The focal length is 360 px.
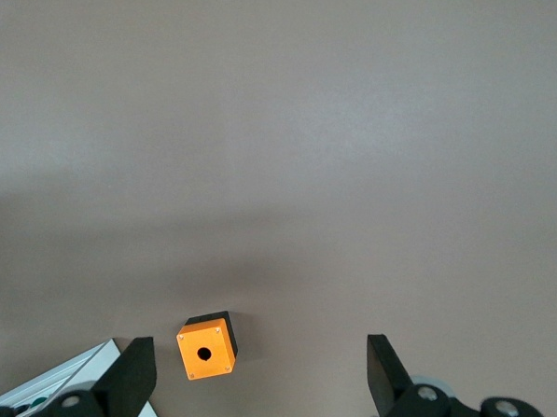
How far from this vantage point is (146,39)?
1.860 feet

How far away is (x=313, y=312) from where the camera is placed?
610 mm

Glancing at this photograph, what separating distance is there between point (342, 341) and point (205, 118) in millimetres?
437

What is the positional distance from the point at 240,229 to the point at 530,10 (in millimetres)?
555

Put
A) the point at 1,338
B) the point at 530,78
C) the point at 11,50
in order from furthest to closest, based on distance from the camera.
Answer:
the point at 1,338
the point at 11,50
the point at 530,78

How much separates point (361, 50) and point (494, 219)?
342mm

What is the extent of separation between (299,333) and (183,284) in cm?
21.4

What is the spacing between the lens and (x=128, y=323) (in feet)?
2.06

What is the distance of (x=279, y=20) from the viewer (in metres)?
0.55

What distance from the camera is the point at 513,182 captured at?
0.56 m

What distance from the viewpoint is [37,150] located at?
599 mm

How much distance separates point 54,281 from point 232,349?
1.089ft

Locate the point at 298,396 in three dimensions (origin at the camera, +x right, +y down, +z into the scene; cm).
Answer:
(3.5, 33.3, 63.3)

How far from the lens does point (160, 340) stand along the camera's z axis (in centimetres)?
63.1

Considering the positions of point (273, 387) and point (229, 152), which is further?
point (273, 387)

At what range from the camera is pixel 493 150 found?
1.836 feet

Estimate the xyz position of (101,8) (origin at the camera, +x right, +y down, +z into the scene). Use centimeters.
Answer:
(-27.7, -31.2, 56.4)

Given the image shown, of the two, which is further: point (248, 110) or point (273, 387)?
point (273, 387)

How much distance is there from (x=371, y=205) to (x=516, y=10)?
361mm

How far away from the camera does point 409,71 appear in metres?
0.55

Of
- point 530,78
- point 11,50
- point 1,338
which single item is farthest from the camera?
point 1,338

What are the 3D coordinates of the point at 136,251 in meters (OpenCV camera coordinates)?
(-0.239, 0.073, 0.612)

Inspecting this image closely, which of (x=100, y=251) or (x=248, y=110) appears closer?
(x=248, y=110)
